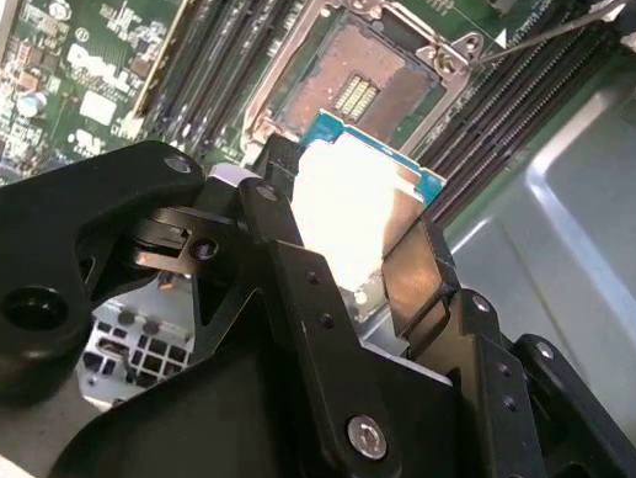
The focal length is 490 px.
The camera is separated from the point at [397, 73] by 20.7 centimetres.
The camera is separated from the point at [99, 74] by 21.1 centimetres.
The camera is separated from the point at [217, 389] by 6.8 centimetres.
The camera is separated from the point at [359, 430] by 6.5 centimetres.
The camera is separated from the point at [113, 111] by 22.2 centimetres.
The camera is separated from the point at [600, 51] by 20.1 centimetres.
